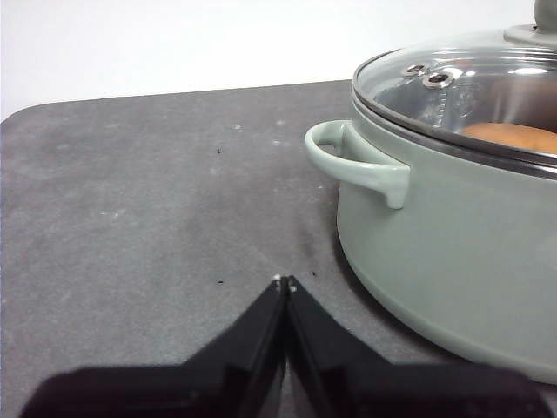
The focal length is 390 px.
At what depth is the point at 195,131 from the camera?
572 millimetres

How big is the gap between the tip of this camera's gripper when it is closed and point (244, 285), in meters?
0.172

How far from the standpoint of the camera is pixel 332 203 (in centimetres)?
39.3

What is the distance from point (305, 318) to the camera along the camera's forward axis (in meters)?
0.099

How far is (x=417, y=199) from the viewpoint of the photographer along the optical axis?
19.3 cm

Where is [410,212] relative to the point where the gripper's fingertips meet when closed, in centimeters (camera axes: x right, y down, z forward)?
(6.3, -2.5, 6.7)

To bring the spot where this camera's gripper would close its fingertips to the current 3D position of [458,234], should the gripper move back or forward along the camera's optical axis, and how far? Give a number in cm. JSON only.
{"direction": "forward", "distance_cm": 5.2}

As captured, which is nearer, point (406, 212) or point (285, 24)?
point (406, 212)

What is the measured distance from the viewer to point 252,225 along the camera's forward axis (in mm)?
365

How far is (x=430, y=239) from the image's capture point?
7.72 inches

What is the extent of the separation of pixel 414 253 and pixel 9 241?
0.349 metres

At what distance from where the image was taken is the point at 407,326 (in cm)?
24.0

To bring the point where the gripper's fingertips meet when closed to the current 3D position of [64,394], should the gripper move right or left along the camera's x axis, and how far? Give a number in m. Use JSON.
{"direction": "left", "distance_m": 0.029}

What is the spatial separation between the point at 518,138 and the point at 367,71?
109mm

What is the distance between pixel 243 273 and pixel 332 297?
0.073m

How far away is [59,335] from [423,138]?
0.843 feet

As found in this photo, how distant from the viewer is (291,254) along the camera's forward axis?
12.91 inches

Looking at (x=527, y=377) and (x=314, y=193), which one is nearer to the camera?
(x=527, y=377)

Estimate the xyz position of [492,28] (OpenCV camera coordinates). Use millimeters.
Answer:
(401, -352, 769)

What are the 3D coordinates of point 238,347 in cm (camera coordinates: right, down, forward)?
(-1.0, 3.0, 8.5)

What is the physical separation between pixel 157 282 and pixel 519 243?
0.800ft

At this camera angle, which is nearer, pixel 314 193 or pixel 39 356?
pixel 39 356

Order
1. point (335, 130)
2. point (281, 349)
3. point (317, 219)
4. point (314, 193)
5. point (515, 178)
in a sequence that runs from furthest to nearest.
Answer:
point (314, 193) > point (317, 219) > point (335, 130) > point (515, 178) > point (281, 349)

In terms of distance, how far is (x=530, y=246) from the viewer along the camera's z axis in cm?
16.7

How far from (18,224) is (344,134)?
327mm

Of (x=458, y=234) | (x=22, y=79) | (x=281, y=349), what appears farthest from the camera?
(x=22, y=79)

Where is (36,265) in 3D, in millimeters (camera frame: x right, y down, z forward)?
(-205, 46, 327)
